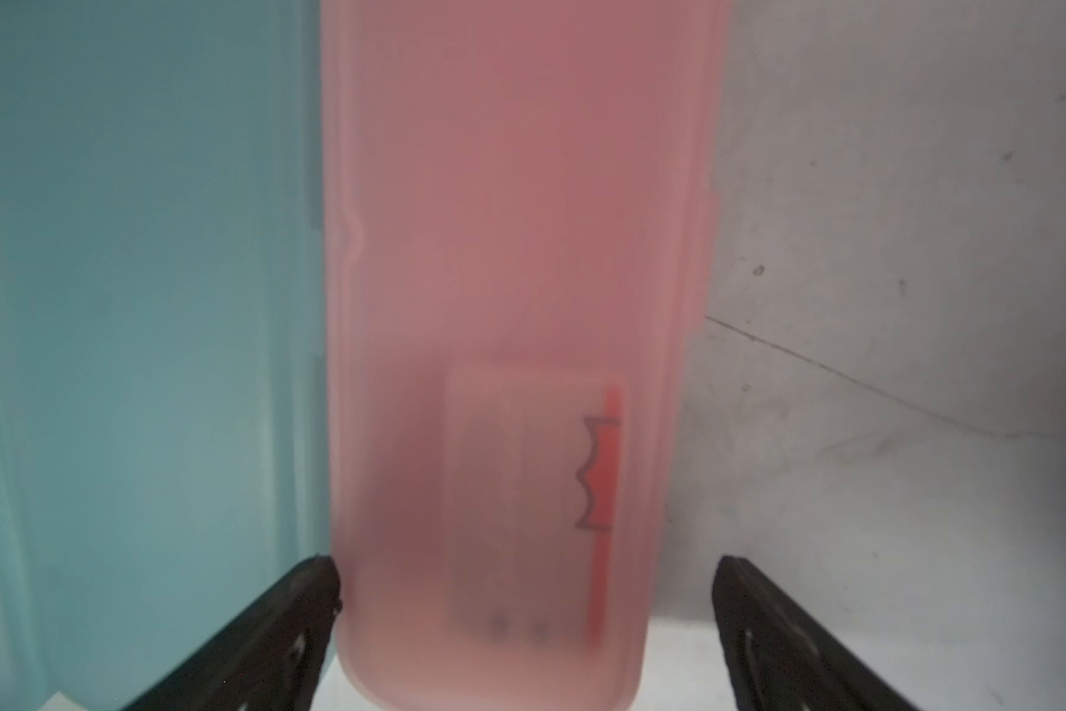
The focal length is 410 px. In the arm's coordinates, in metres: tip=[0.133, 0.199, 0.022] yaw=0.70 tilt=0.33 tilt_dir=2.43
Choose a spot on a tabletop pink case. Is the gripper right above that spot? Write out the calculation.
Tabletop pink case: pixel (502, 80)
Spot straight below the gripper: (533, 546)
Offset right in the picture ~ -0.008 m
Offset up in the picture ~ 0.104 m
Picture right, in the arm's axes = (cos(yaw), sin(yaw)) = (cos(0.70), sin(0.70)) = (0.765, 0.644)
Picture up, in the arm's axes = (-sin(yaw), cos(yaw)) = (-0.644, 0.765)
Move = offset right * picture right + offset up * picture up = -0.008 * (0.765, 0.644) + 0.104 * (-0.644, 0.765) = (-0.073, 0.074) m
Target = tip + move = (0.133, 0.199) + (-0.073, 0.074) = (0.060, 0.273) m
Length of the move = sqrt((-0.073)**2 + 0.074**2) = 0.104 m
Lined up (within 0.02 m)? 0.104 >= 0.02, so no
